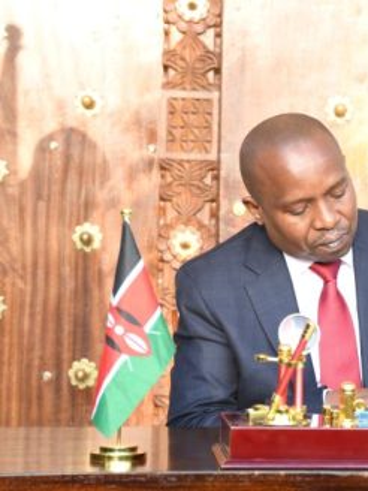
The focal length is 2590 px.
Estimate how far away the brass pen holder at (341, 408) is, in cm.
517.3
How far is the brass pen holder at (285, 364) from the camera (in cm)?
521.8
